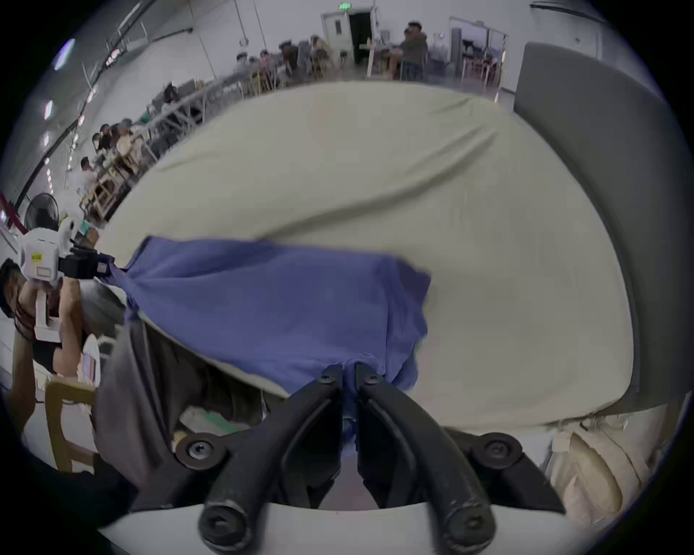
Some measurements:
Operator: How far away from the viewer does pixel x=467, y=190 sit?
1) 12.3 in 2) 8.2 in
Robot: 1
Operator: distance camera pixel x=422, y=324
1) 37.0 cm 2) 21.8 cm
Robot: 2
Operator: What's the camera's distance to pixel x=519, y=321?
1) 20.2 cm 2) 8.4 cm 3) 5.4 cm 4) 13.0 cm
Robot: 1
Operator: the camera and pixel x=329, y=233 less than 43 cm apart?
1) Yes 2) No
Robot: 1
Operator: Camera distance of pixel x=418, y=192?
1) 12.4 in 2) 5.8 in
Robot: 1
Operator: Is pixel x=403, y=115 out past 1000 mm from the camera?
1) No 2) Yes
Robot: 1
